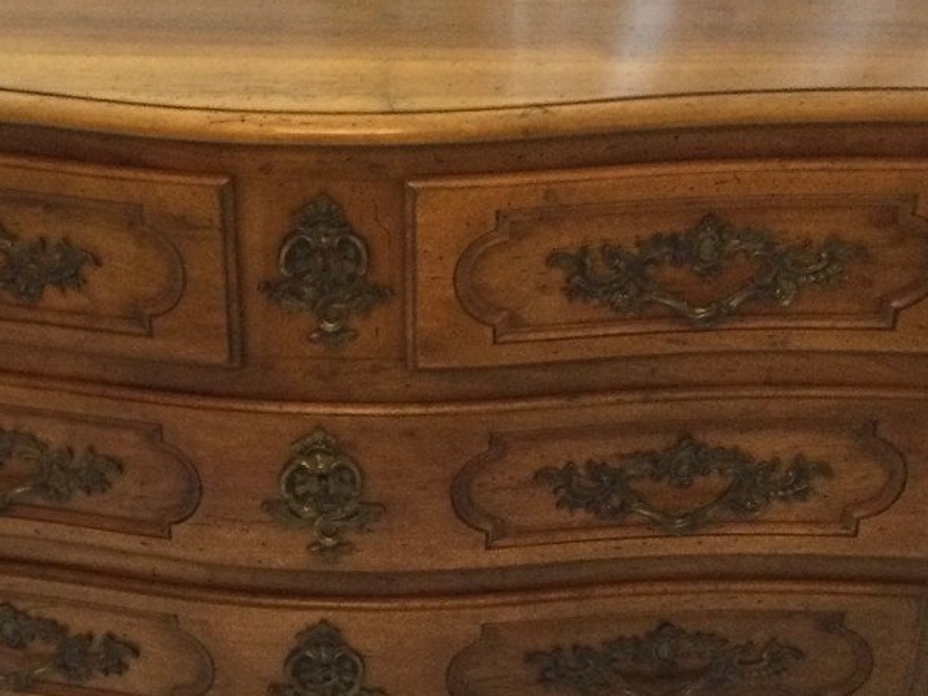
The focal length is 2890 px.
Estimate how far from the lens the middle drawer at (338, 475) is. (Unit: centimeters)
It's about 236.1 cm away.
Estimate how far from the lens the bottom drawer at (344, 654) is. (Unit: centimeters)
It's about 248.2 cm away.
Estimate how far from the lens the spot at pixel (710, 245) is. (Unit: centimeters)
It's about 224.1 cm away.
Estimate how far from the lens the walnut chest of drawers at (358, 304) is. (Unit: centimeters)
It's about 227.0 cm away.
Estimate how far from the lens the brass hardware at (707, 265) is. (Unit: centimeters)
It's about 225.4 cm away.
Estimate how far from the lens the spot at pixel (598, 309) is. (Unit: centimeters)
It's about 227.7 cm away.
